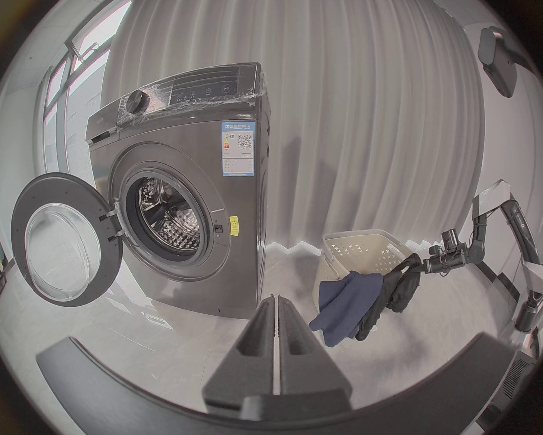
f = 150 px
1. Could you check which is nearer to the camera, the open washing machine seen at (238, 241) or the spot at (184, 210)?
the open washing machine seen at (238, 241)
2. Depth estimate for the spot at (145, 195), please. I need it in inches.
22.1 inches
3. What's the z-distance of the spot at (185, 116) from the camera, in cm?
25.0 centimetres
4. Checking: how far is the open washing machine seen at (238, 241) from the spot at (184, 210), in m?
0.475 metres
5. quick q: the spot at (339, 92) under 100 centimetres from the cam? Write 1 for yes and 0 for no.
1
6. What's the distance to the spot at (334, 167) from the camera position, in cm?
80.6 centimetres
